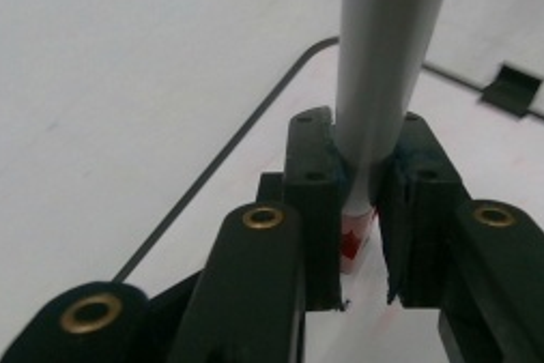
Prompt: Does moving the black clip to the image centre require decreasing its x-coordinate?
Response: yes

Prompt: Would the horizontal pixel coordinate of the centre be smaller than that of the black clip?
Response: yes

